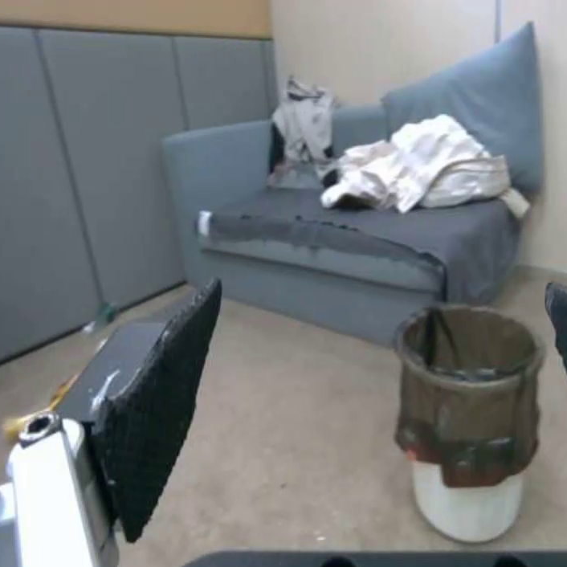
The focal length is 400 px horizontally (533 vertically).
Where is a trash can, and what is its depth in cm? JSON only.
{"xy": [468, 418], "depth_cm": 58.9}
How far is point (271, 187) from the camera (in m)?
2.060
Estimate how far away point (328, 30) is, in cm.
198.7
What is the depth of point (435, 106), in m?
1.579
